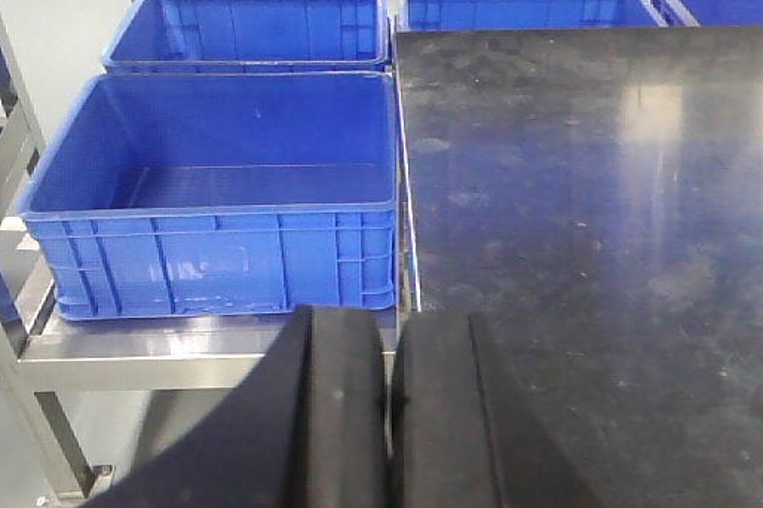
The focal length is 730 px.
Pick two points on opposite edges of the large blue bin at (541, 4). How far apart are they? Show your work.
Real size ≈ 36.6 cm
Endpoints: (405, 7), (646, 3)
Apparent size = sqrt((646 - 405)^2 + (7 - 3)^2) = 241 px
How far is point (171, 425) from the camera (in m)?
1.211
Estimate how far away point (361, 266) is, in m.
0.867
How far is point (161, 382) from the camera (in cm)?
87.0
